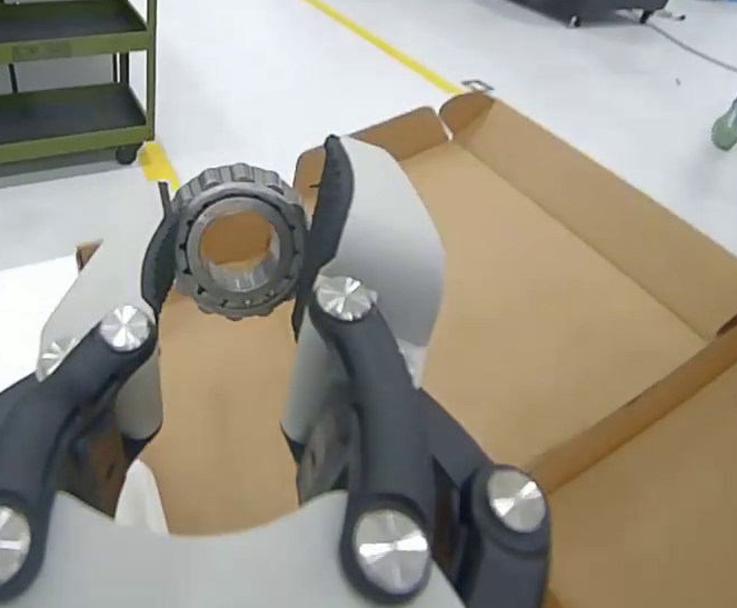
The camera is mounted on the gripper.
Q: I'd like to know which is nearer the camera: pixel (66, 410) or pixel (10, 212). Answer in a sentence.
A: Pixel (66, 410) sits closer.
Q: What distance is pixel (32, 182) from the camera at? (Unit: cm) Round it. Tell me briefly.
A: Roughly 137 cm.
Q: need distance pixel (643, 316) to pixel (130, 132)
(Unit: cm) Round it. Answer in a sentence.
A: I'd say 141 cm.
Q: What's the length of the vector from pixel (66, 410) to pixel (32, 182)? (Unit: cm) Round it. Tell me briefly.
A: ~165 cm
Q: Straight-line distance, pixel (469, 537) to pixel (10, 212)? (Unit: cm) Round it. Tell me briefly.
A: 158 cm
Q: From the camera, how far is pixel (130, 132)? (Unit: cm) Round it. Answer in a sentence.
A: It's about 143 cm away.
Q: What's the camera's distance to pixel (643, 316)? (Unit: cm) Round it. Tell me briefly.
A: 48 cm.
